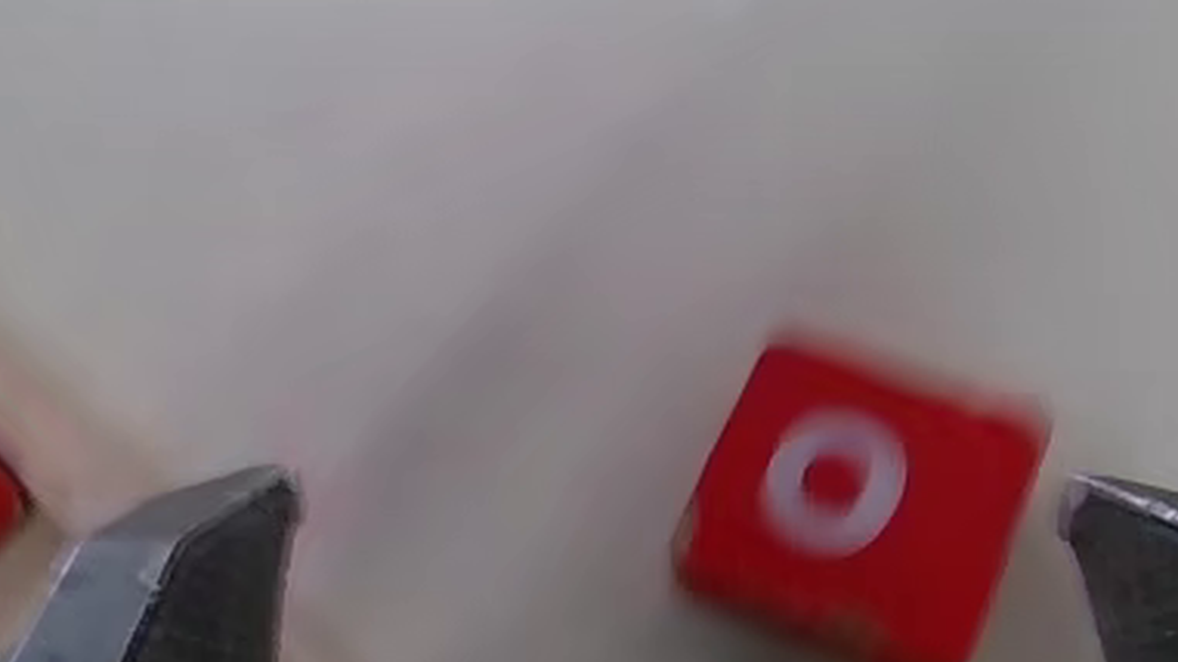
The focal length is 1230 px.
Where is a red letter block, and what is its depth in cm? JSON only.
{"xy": [854, 505], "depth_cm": 12.2}
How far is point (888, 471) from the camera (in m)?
0.123
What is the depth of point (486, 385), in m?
0.153
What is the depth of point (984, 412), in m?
0.125
